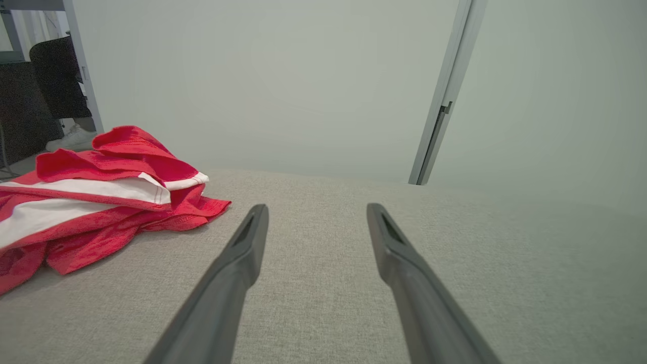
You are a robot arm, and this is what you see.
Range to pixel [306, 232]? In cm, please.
31.1 centimetres.

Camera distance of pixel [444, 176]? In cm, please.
81.0 centimetres.

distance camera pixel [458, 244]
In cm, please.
31.6 centimetres.

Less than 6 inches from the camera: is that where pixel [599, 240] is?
No.

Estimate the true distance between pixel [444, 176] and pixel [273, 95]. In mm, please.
592 millimetres.

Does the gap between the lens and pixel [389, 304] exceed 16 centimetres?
Yes.

